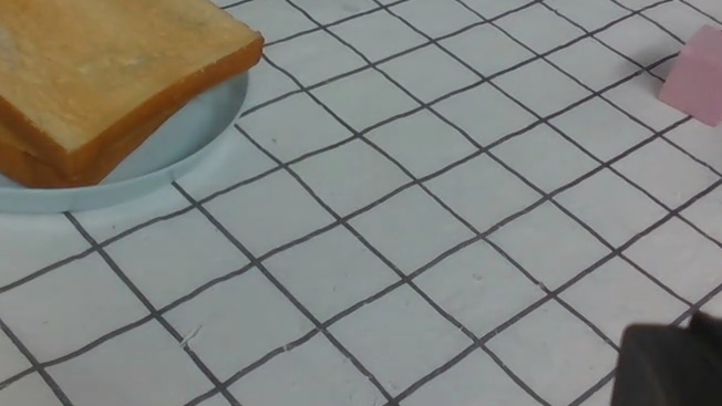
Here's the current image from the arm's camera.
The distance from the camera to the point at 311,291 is 0.394 m.
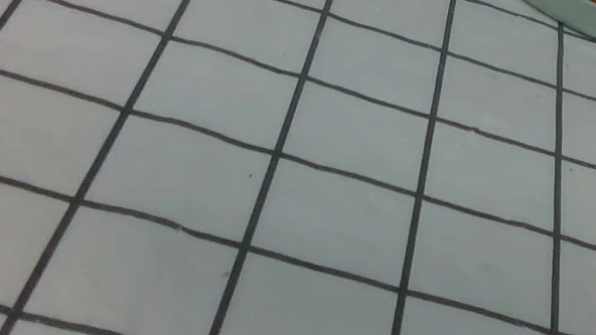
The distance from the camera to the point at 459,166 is 0.292 m.
